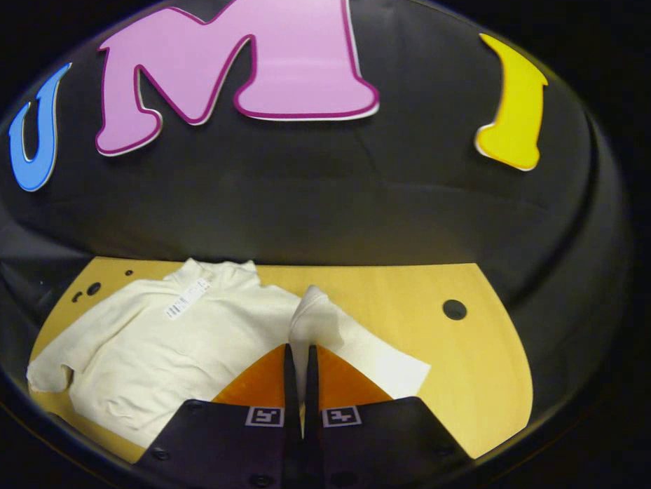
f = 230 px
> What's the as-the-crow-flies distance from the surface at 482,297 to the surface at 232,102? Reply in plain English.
581 millimetres
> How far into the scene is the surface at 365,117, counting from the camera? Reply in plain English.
I'd say 218 millimetres.
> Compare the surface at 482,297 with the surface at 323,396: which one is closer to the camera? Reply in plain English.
The surface at 323,396 is the nearer one.
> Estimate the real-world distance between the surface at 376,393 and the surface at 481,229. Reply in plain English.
About 454 millimetres apart.
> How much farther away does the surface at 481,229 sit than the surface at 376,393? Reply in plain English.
The surface at 481,229 is 312 millimetres farther back.
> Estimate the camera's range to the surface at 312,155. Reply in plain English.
Approximately 258 millimetres.
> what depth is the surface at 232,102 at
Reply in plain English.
The depth is 183 millimetres.
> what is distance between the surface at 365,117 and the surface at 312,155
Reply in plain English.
Straight line: 86 millimetres.
